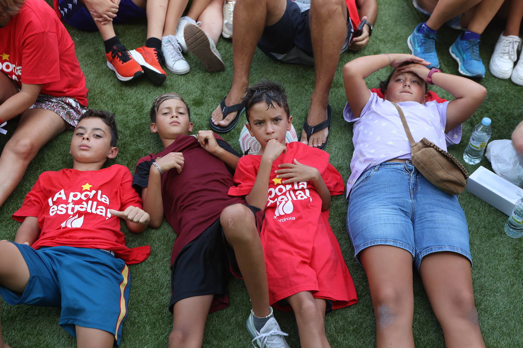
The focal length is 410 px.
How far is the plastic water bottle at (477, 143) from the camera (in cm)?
252.9
